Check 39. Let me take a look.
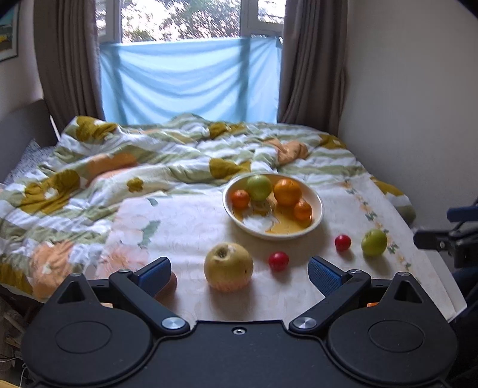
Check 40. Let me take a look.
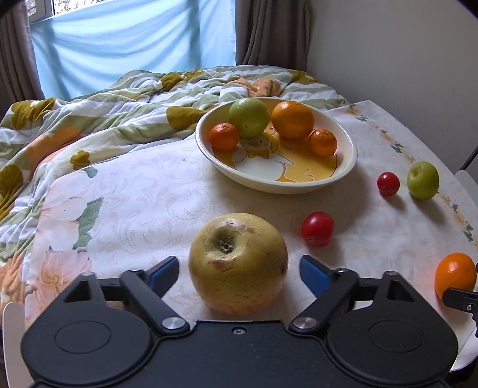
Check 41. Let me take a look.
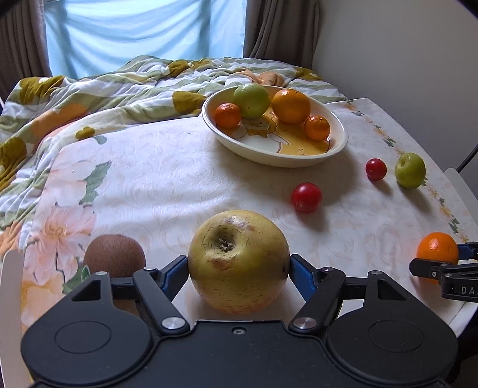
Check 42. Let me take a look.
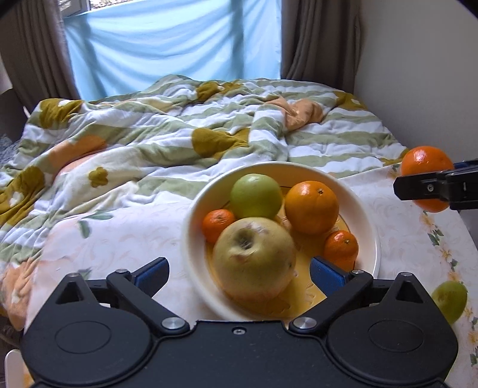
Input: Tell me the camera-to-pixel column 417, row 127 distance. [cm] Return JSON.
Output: {"estimate_cm": 66.5}
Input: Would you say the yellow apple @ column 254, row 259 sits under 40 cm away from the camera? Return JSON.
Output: {"estimate": true}
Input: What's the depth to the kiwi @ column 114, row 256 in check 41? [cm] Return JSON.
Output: {"estimate_cm": 13.4}
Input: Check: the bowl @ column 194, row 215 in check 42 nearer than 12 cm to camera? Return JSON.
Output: {"estimate": false}
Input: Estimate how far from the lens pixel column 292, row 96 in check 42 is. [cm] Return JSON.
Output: {"estimate_cm": 86.6}
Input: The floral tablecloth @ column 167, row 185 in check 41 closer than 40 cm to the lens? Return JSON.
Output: {"estimate": true}
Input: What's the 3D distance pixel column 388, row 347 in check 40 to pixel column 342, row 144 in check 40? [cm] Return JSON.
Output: {"estimate_cm": 26.1}
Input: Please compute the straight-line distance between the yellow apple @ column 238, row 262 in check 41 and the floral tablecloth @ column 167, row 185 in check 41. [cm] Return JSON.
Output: {"estimate_cm": 14.1}
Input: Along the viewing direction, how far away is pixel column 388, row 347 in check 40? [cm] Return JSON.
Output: {"estimate_cm": 4.3}
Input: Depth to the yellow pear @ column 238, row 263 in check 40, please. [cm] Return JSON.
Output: {"estimate_cm": 11.4}
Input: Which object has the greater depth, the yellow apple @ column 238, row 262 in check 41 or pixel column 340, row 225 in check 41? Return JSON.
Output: {"estimate": "pixel column 340, row 225 in check 41"}
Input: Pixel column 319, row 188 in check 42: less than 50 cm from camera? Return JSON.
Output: {"estimate": true}
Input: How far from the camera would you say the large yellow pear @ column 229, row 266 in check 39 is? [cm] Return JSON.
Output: {"estimate_cm": 27.8}
